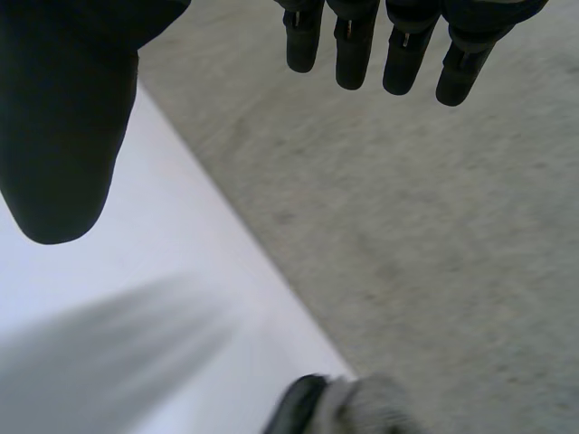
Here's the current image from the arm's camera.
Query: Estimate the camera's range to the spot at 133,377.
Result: 25.9 centimeters
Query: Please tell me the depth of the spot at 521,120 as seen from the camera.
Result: 54.7 centimeters
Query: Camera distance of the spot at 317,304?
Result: 64.1 centimeters
